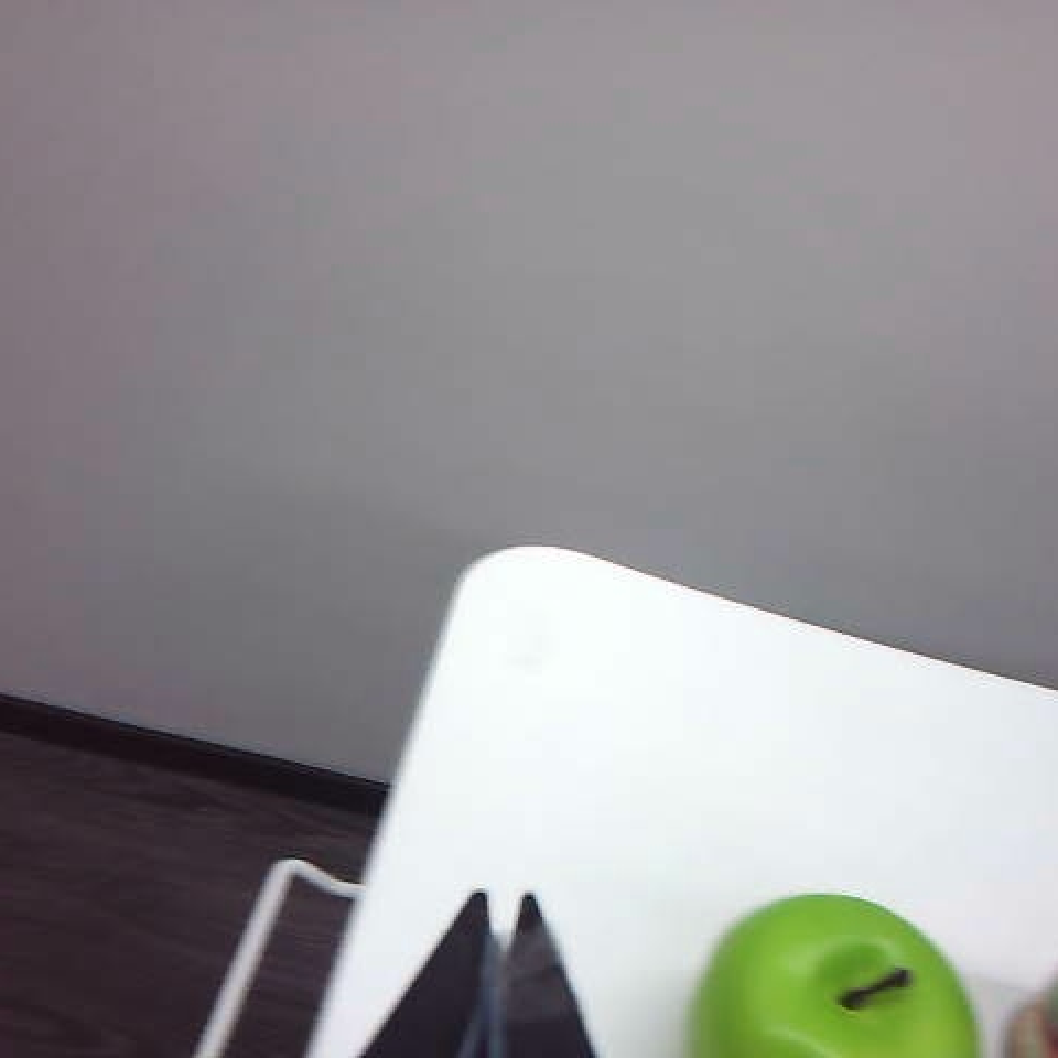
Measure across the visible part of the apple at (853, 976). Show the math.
True size ~ 7.0 cm
Endpoints: (704, 976), (955, 976)
Size in pixels = 955 - 704 = 251 px
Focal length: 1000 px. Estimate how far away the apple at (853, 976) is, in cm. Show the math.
Depth = focal length * true size / size in pixels = 1000 * 7.0 / 251 = 27.9 cm
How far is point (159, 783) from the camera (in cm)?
113.2
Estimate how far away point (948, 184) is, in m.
0.683
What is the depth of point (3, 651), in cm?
106.1
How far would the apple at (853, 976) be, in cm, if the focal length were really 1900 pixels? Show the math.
Depth = focal length * true size / size in pixels = 1900 * 7.0 / 251 = 53.0 cm
